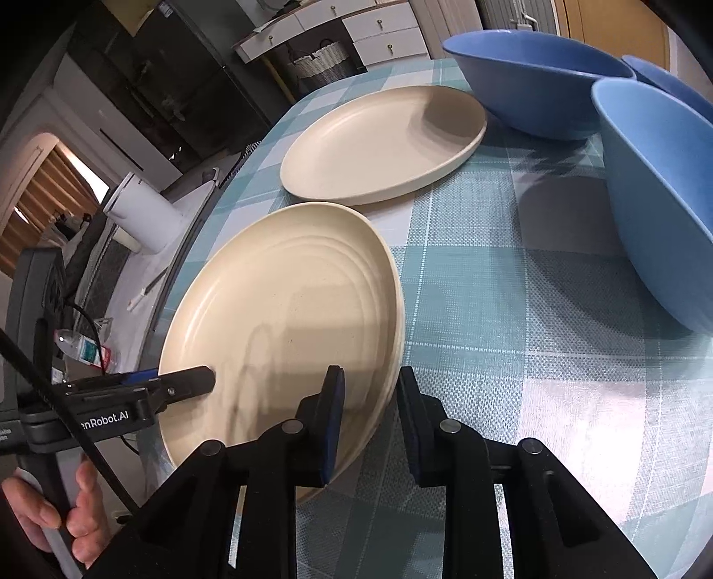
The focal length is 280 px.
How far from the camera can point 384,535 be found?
0.093m

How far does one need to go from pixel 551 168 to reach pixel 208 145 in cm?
236.9

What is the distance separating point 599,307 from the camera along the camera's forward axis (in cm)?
9.9

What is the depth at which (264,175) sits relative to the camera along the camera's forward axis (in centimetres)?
25.9

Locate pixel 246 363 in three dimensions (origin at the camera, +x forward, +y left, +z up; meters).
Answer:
(0.155, 0.076, -0.034)

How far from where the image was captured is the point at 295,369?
141 millimetres

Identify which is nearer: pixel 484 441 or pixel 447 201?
pixel 484 441

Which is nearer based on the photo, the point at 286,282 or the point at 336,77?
the point at 286,282

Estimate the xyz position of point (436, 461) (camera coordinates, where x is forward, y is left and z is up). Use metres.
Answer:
(0.065, -0.019, -0.042)

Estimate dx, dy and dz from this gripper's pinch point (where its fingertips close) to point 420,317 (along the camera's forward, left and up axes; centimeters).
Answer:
(0.4, -2.4, 3.2)

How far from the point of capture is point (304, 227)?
0.557 feet

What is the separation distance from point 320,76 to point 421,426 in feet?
5.417

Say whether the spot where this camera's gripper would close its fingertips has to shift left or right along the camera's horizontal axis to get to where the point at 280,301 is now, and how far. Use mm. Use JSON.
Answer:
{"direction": "left", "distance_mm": 55}

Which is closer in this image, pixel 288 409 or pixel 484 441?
pixel 484 441

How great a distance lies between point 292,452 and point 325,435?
0.037ft

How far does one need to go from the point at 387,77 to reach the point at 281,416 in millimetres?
429

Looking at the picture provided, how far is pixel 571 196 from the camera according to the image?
0.409 ft

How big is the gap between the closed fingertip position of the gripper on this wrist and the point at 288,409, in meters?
0.046

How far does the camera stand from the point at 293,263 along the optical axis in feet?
0.558

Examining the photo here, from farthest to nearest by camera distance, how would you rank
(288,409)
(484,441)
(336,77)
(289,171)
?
(336,77), (289,171), (288,409), (484,441)

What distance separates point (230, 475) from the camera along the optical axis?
0.195ft

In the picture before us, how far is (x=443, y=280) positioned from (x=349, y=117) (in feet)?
0.748

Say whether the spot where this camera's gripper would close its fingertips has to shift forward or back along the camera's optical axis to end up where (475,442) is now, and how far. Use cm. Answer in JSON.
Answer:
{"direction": "back", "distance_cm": 6.2}

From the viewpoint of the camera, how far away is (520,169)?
146 millimetres

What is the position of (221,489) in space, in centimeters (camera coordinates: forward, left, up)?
(5.2, 3.8, -4.7)

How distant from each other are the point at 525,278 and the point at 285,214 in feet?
0.495

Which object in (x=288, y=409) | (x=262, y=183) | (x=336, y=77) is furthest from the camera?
(x=336, y=77)
